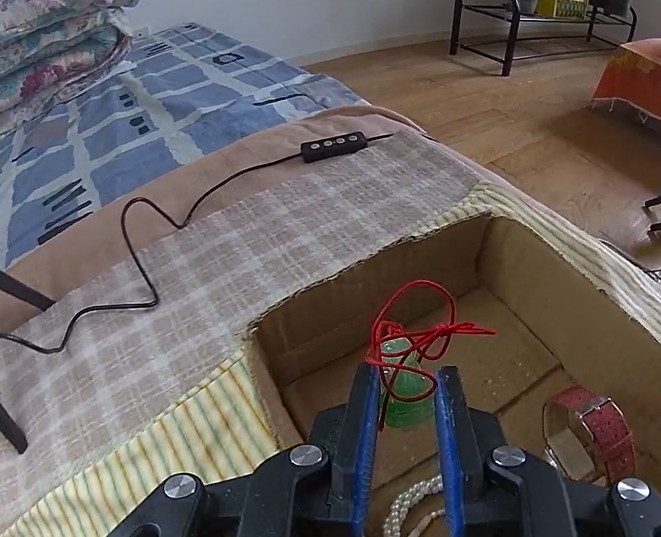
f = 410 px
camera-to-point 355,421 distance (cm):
9.1
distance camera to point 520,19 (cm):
135.4
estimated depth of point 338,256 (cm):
30.9
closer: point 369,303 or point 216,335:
point 369,303
